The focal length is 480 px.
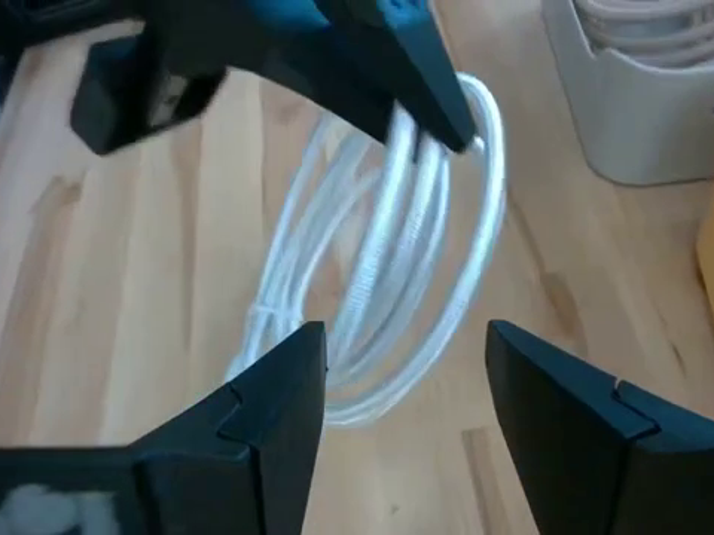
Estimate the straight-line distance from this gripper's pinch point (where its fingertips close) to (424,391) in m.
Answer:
0.121

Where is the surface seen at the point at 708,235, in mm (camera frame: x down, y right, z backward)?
(-13, 146, -194)

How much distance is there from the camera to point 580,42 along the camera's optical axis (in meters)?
0.233

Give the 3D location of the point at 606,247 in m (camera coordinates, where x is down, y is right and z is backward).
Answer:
(-0.010, 0.124, -0.236)

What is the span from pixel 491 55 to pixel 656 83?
153 millimetres

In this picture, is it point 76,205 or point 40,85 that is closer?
point 76,205

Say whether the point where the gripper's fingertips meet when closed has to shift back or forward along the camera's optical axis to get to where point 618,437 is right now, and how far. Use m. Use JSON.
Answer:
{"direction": "back", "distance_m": 0.046}

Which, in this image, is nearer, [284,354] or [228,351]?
[284,354]

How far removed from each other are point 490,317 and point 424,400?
0.051 m

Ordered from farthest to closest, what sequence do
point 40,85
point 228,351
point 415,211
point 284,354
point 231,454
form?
point 40,85
point 228,351
point 415,211
point 284,354
point 231,454

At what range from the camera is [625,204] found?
24.5cm

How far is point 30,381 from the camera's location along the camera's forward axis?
274mm

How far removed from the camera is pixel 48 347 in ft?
0.930

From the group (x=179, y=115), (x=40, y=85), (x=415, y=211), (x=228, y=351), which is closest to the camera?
(x=415, y=211)

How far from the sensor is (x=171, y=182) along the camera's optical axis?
329 mm

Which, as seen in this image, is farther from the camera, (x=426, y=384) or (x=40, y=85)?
(x=40, y=85)

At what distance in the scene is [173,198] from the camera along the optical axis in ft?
1.055

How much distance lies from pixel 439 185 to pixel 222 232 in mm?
197

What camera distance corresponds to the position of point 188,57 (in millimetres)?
139

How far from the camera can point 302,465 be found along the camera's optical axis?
0.083 metres

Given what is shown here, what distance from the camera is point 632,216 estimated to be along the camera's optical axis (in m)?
0.241

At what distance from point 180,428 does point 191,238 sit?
25.3cm

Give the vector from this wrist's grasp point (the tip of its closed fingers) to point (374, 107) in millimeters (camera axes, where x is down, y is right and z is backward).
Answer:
(-62, -9, -22)

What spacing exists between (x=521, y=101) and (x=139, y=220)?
25.5 cm

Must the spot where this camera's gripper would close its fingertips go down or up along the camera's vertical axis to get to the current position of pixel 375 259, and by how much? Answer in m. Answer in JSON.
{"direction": "up", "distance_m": 0.021}

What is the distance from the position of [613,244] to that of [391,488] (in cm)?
15.8

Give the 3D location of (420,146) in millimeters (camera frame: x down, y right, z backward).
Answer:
(-32, 17, -129)
